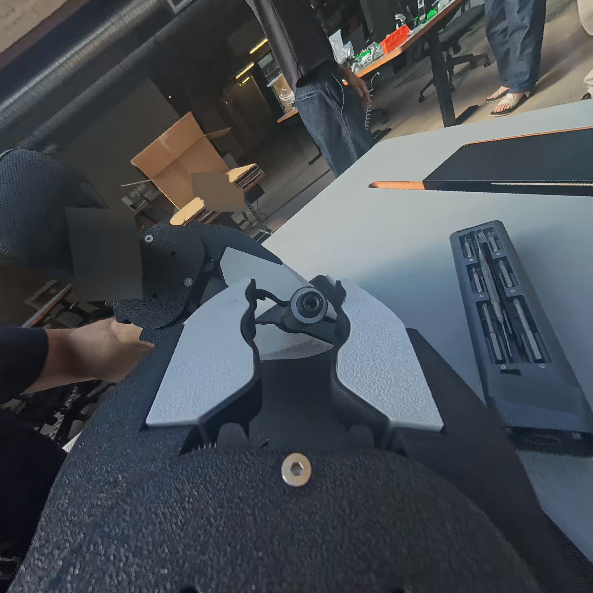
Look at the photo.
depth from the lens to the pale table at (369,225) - 0.397 meters
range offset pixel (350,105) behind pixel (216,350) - 1.082 meters
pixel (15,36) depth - 2.705 meters
